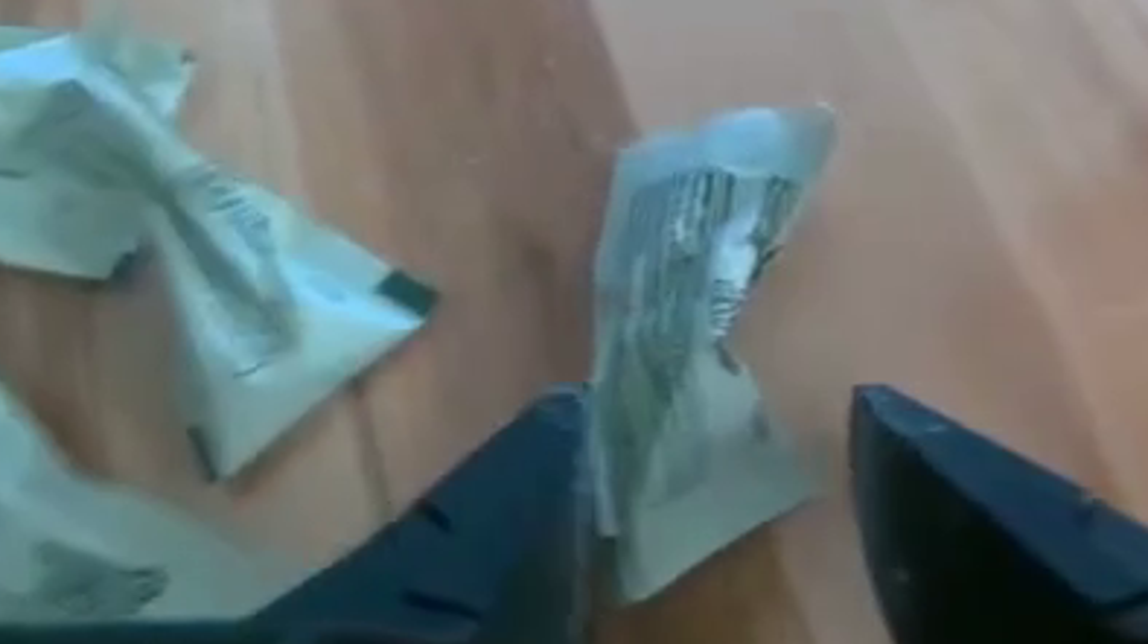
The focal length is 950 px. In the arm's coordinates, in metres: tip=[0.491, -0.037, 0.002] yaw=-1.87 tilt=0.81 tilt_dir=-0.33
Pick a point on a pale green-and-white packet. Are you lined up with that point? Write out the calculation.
Pale green-and-white packet: at (697, 461)
Spot straight below the gripper: (731, 418)
Error right in the image ~ -0.004 m
Error up in the image ~ -0.005 m
Image right, in the arm's axes = (cos(yaw), sin(yaw)) = (cos(-1.87), sin(-1.87)) = (-0.295, -0.956)
Image up, in the arm's axes = (-sin(yaw), cos(yaw)) = (0.956, -0.295)
Move = error right * image right + error up * image up = -0.004 * (-0.295, -0.956) + (-0.005) * (0.956, -0.295) = (-0.004, 0.005) m
New position = tip + move = (0.491, -0.037) + (-0.004, 0.005) = (0.487, -0.032) m
Distance to move = sqrt((-0.004)**2 + 0.005**2) = 0.006 m
Lined up (within 0.02 m)? 0.006 < 0.02, so yes
